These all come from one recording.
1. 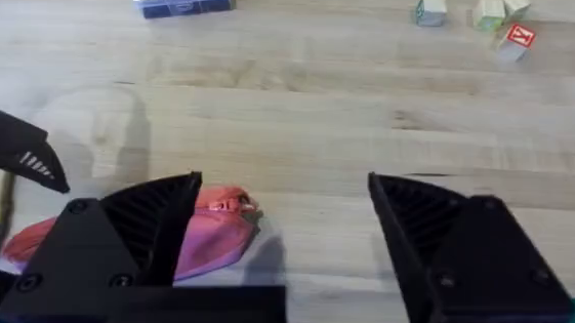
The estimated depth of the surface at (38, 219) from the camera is 430 millimetres.
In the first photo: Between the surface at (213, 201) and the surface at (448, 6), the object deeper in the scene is the surface at (448, 6).
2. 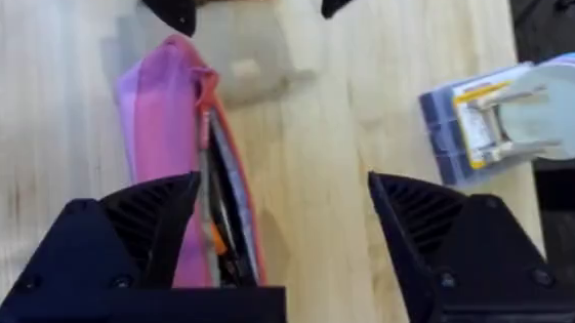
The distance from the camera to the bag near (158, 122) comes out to 296 millimetres.
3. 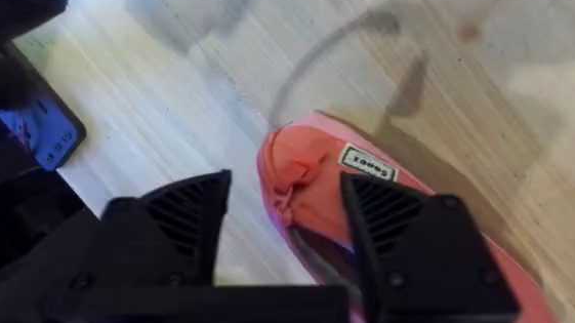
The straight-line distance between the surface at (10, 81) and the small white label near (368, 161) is 319 millimetres.
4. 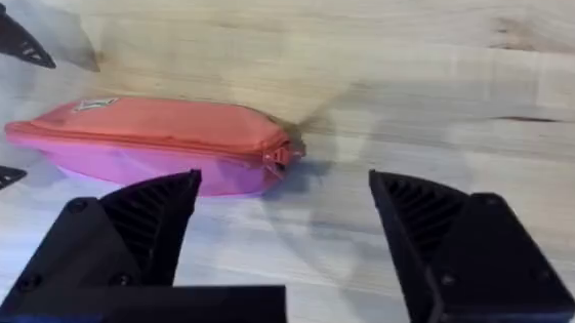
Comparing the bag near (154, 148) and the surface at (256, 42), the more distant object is the surface at (256, 42).
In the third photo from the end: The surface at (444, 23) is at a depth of 521 millimetres.
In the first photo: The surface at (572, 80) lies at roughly 496 millimetres from the camera.
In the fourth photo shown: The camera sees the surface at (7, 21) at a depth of 282 millimetres.
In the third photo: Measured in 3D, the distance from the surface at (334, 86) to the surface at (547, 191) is 154 millimetres.
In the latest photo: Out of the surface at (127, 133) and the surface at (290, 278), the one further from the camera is the surface at (290, 278).
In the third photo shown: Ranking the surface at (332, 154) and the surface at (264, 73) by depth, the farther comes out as the surface at (264, 73).
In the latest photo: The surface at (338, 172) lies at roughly 355 millimetres from the camera.
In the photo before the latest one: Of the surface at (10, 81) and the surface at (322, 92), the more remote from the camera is the surface at (10, 81).
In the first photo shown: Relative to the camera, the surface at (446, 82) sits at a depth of 494 millimetres.
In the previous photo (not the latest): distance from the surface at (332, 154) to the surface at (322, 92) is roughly 54 millimetres
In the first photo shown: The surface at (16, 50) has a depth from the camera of 509 millimetres.
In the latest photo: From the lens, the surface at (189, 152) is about 290 millimetres away.
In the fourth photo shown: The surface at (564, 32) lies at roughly 318 millimetres from the camera.
